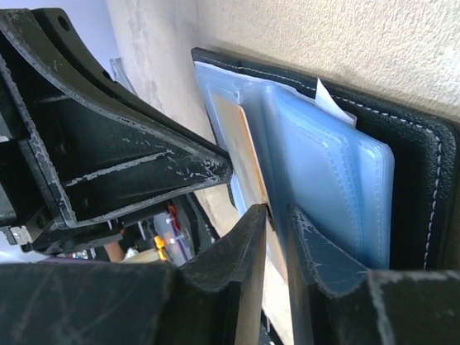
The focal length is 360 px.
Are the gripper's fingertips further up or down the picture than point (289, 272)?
up
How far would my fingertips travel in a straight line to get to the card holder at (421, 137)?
0.081m
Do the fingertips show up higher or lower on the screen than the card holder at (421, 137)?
lower
